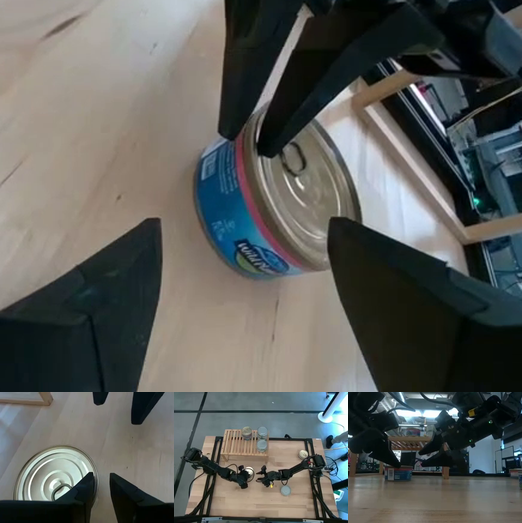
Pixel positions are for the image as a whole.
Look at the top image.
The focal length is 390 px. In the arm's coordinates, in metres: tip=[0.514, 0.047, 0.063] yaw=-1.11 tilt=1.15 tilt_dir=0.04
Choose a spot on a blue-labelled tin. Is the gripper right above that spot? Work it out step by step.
Blue-labelled tin: at (278, 210)
Going straight down, the gripper lands at: (123, 293)
Offset right in the picture ≈ 0.041 m
Offset up in the picture ≈ 0.033 m
Picture right, in the arm's axes = (cos(yaw), sin(yaw)) = (cos(-1.11), sin(-1.11)) = (0.445, -0.896)
Picture up, in the arm's axes = (-sin(yaw), cos(yaw)) = (0.896, 0.445)
Move = offset right × picture right + offset up × picture up = 0.041 × (0.445, -0.896) + 0.033 × (0.896, 0.445) = (0.048, -0.022) m
Target = tip + move = (0.514, 0.047) + (0.048, -0.022) = (0.562, 0.025) m
Length of the move = √(0.048² + (-0.022)²) = 0.053 m
Lined up (within 0.02 m)? 0.053 ≥ 0.02, so no
